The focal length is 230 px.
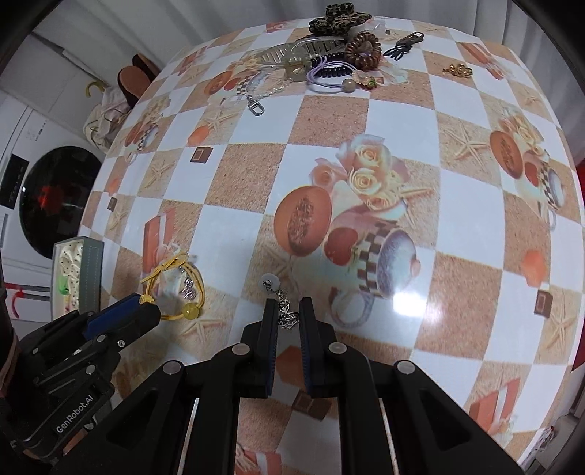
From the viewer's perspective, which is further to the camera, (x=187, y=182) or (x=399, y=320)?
(x=187, y=182)

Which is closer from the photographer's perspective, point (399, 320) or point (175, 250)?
point (399, 320)

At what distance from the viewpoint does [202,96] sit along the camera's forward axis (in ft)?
0.792

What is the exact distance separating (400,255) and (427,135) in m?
0.107

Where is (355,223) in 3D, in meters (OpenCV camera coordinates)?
(0.047, -0.017, 0.149)

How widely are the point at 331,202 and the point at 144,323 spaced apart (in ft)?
0.514

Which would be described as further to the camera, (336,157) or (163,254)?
(163,254)

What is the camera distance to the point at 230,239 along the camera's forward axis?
177 millimetres

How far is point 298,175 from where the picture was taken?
6.66 inches

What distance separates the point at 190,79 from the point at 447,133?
374 mm

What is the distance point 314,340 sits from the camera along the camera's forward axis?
86 millimetres

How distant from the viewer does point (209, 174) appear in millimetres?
200

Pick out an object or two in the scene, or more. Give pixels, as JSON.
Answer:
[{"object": "small silver chain earring", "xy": [283, 311]}]

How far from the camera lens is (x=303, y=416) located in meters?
0.131

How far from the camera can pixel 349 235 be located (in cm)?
14.8

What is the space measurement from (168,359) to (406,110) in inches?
12.52

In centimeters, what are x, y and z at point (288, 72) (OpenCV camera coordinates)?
(0.2, -20.3, 20.1)

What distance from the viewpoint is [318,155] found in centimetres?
16.7
